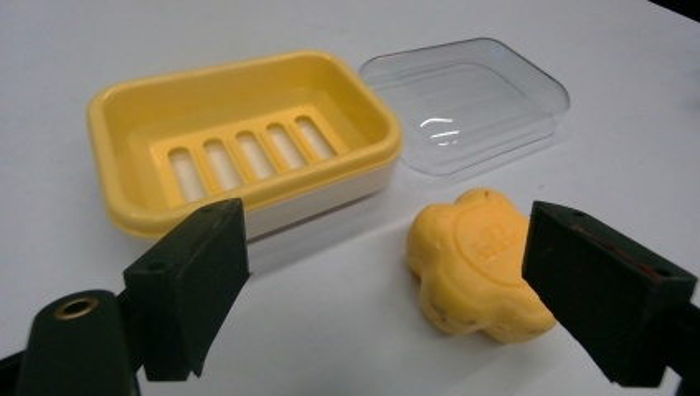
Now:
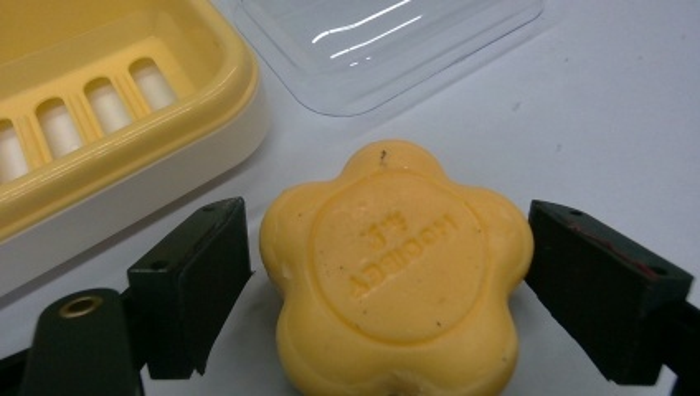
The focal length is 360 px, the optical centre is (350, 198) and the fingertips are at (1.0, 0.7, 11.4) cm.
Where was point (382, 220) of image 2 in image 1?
[491, 226]
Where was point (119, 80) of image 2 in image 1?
[290, 126]
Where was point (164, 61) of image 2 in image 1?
[318, 120]
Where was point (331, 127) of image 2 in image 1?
[424, 180]
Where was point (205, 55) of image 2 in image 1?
[357, 122]
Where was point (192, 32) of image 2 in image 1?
[348, 107]
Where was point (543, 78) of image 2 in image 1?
[557, 172]
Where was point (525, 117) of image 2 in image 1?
[547, 194]
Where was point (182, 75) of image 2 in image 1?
[331, 130]
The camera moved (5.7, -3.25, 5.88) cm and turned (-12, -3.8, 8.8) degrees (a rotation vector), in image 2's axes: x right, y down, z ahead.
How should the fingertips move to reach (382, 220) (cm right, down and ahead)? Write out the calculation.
Match in image 1: (491, 226)
Lens distortion: small
With the camera's turn undone = (491, 226) rotated by (12, 3.8, -8.8) degrees = (518, 125)
Shift in x = 518 - 382 = 136 px
Pixels from centre = 518 - 350 = 168 px
Depth = (focal length * move right - pixels from centre * move ahead) / shift = (360 * 5.7 - 168 * 5.88) / 136 = (2052 - 987.84) / 136 = 1064.16 / 136 = 7.8 cm
Right of the camera = (x - centre x) * depth / focal length = (382 - 350) * 7.8 / 360 = 0.7 cm
Down from the camera = (y - centre y) * depth / focal length = (220 - 198) * 7.8 / 360 = 0.5 cm
Offset = (right, down, depth) - fingertips = (0.7, 0.5, 7.8) - (1.0, 0.7, 11.4) = (-0.3, -0.2, -3.6) cm
Between the fingers? maybe
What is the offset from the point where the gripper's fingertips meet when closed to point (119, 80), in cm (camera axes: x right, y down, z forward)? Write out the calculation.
Match in image 1: (290, 126)
Lens distortion: small
With the camera's turn undone = (290, 126) rotated by (12, 3.8, -8.8) degrees = (294, 53)
Shift in x = 294 - 119 = 175 px
Pixels from centre = 294 - 350 = -56 px
Depth = (focal length * move right - pixels from centre * move ahead) / shift = (360 * 5.7 - (-56) * 5.88) / 175 = (2052 - (-329.28)) / 175 = 2381.28 / 175 = 13.6 cm
Right of the camera = (x - centre x) * depth / focal length = (119 - 350) * 13.6 / 360 = -8.7 cm
Down from the camera = (y - centre y) * depth / focal length = (80 - 198) * 13.6 / 360 = -4.5 cm
Offset = (right, down, depth) - fingertips = (-8.7, -4.5, 13.6) - (1.0, 0.7, 11.4) = (-9.7, -5.2, 2.2) cm
Between the fingers? no
